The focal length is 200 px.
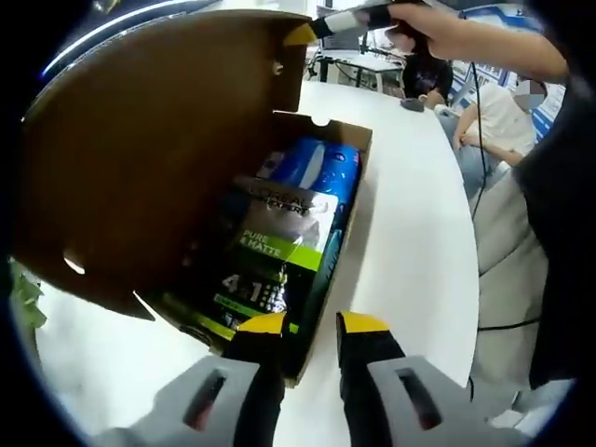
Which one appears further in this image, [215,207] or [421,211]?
[421,211]

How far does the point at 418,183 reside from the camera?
309 mm

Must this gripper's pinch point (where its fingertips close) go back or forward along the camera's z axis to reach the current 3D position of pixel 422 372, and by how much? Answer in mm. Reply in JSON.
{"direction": "back", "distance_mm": 77}

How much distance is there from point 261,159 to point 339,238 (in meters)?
0.171

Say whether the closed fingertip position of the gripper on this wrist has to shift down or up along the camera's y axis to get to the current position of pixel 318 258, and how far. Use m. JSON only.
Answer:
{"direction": "up", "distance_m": 0.024}

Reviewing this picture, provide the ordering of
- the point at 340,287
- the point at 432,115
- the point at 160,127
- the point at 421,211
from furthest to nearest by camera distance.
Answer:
the point at 432,115
the point at 421,211
the point at 340,287
the point at 160,127

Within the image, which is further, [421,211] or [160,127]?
[421,211]

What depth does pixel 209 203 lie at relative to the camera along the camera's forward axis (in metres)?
0.190

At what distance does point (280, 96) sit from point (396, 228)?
25.1 cm

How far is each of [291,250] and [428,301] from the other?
0.601 ft

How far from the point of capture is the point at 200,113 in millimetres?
134

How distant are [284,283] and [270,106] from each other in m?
0.242

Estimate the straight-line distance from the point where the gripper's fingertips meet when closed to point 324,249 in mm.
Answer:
57

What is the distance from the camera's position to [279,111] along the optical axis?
25.8 cm

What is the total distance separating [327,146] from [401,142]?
22.9 centimetres

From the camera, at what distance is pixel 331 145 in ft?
0.878

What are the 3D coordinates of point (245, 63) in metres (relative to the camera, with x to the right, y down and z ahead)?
(-0.071, -0.181, 0.154)

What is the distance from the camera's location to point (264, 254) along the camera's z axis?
0.535 feet

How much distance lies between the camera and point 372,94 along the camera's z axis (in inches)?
22.29

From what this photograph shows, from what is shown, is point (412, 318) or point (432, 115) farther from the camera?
point (432, 115)

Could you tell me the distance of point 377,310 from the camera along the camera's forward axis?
0.198 metres

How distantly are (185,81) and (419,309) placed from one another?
12.98 inches

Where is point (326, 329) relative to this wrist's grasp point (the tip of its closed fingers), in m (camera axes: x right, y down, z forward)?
(0.021, 0.058, 0.064)

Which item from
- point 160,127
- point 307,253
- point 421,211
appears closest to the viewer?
point 160,127

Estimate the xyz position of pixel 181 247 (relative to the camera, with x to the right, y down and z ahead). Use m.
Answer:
(-0.123, 0.019, 0.159)

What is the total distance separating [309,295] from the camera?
146 millimetres

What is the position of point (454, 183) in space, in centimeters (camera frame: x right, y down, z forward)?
(30.1, -8.9, 31.9)
